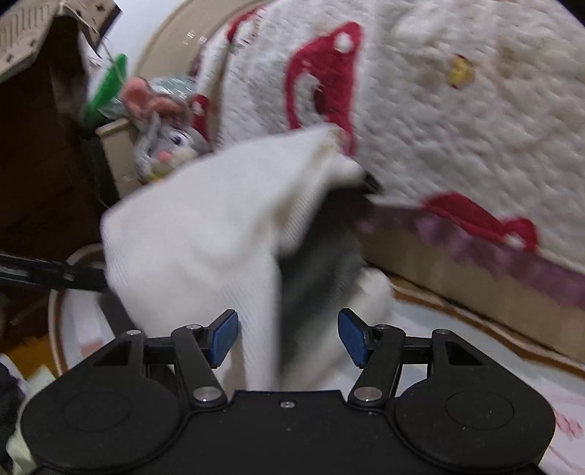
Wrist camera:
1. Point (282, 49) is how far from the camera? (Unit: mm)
427 mm.
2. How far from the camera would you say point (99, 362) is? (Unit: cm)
6.6 cm.
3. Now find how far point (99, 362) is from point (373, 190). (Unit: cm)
31.8 cm.
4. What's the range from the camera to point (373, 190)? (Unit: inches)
12.4 in.
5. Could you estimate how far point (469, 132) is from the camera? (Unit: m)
0.249 m.
